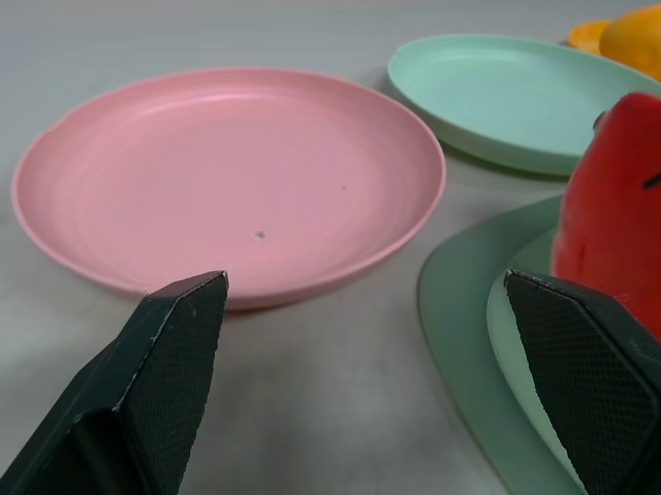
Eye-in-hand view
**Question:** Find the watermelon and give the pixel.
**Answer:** I'd need a view that shows the watermelon, and this one doesn't.

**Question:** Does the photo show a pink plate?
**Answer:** Yep

